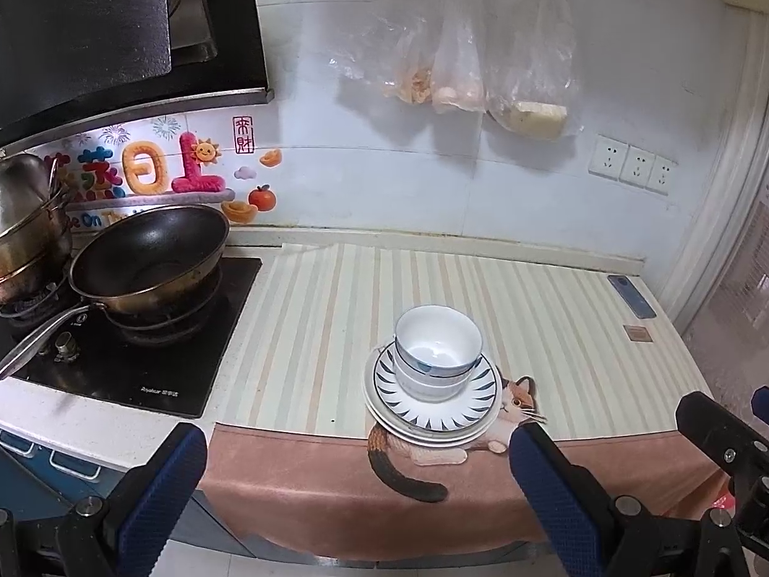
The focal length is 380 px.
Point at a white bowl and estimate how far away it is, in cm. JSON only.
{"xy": [437, 340], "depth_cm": 53.4}
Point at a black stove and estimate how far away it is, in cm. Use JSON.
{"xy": [166, 374], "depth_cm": 56.7}
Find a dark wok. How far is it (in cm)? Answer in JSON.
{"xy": [145, 265], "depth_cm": 68.8}
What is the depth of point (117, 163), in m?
0.721
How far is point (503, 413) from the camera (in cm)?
54.4
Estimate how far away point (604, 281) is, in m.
0.813
